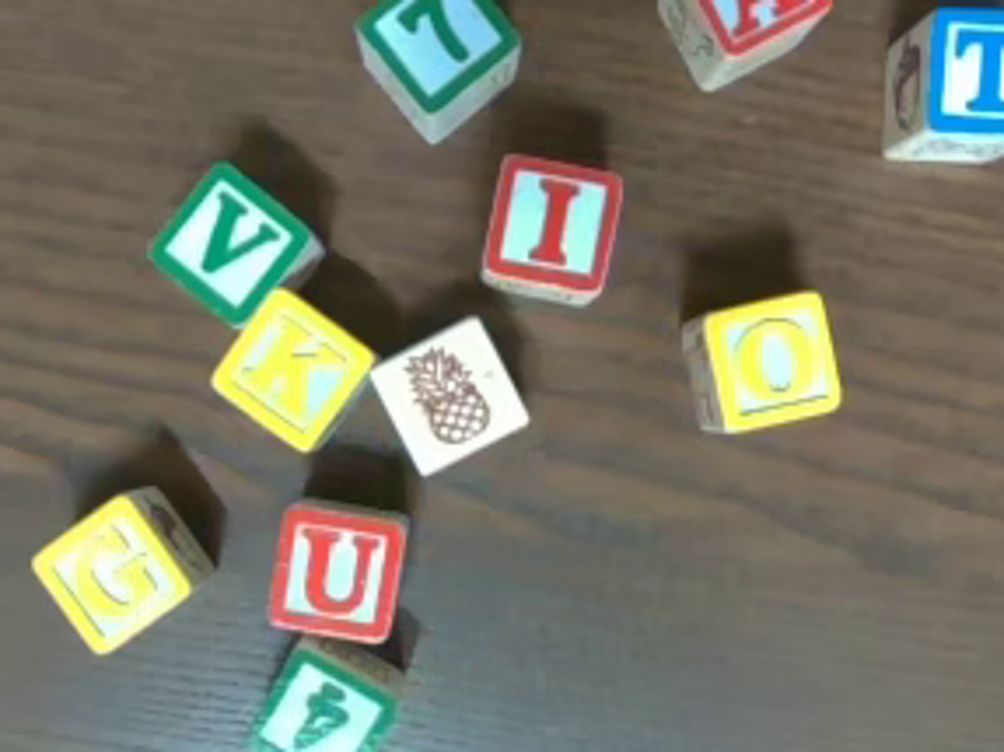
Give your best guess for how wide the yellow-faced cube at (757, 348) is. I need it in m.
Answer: roughly 0.034 m
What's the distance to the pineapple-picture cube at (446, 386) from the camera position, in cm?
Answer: roughly 27.8 cm
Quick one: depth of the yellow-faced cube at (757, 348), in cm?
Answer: roughly 27.7 cm
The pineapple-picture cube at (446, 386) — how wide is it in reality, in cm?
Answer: roughly 3.0 cm
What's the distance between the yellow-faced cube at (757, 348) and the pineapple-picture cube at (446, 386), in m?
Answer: roughly 0.076 m
